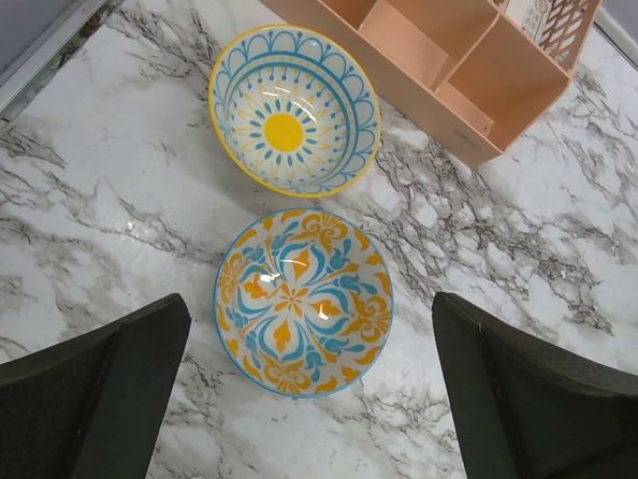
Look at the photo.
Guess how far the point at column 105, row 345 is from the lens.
Approximately 9.7 cm.
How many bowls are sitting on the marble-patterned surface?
There are two bowls.
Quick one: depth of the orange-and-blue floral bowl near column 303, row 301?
Approximately 31.5 cm.
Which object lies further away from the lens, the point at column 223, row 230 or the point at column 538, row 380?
The point at column 223, row 230.
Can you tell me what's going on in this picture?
Two decorated bowls in blue, yellow and orange sit on a marble-patterned surface near a peach-colored compartmented organizer, with dark gripper jaws at the left and right edges.
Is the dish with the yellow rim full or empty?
It is empty.
